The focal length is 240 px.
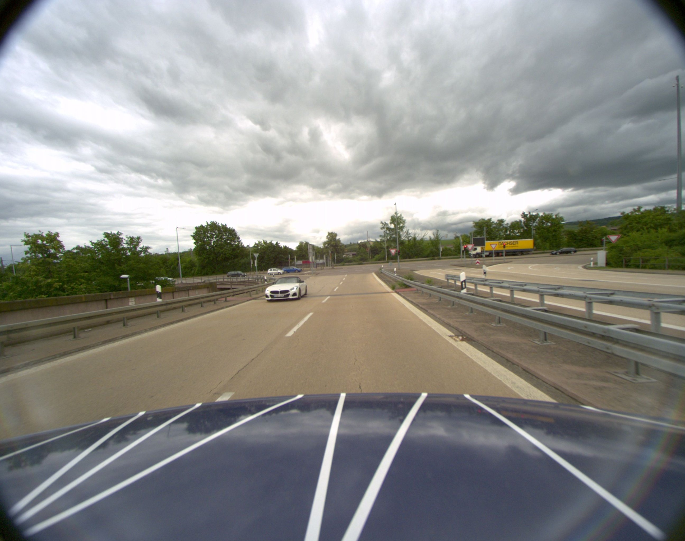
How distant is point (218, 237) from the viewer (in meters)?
70.3

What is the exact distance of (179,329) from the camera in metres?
7.71

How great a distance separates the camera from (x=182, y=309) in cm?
989

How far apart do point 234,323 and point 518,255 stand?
66.4 metres

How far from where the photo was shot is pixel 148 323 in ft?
27.9

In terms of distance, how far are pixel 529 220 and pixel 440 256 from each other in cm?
2406

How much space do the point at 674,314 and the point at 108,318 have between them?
37.9 feet

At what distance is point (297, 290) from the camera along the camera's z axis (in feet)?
42.9

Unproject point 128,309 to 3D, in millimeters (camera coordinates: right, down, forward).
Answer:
(-7664, 1277, 8553)

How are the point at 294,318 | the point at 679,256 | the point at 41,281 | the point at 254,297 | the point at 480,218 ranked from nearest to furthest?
the point at 294,318
the point at 254,297
the point at 679,256
the point at 41,281
the point at 480,218

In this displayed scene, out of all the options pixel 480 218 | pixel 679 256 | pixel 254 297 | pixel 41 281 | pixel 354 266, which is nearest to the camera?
pixel 254 297

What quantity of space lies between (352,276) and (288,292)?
20722 mm

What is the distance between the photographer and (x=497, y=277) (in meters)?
19.2

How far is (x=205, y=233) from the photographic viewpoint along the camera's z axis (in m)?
69.9

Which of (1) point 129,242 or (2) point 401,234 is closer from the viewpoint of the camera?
(1) point 129,242

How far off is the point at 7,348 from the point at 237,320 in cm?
500

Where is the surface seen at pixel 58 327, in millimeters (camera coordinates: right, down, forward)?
(-6339, 1198, 5347)

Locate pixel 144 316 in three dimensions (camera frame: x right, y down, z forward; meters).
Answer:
(-6.33, 1.38, 7.65)

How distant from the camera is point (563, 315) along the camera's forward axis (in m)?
5.97

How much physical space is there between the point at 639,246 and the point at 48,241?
58570 mm

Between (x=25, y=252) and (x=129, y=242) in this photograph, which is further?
(x=129, y=242)

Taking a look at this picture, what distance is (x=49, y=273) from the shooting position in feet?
81.5

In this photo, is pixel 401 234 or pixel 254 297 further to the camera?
pixel 401 234
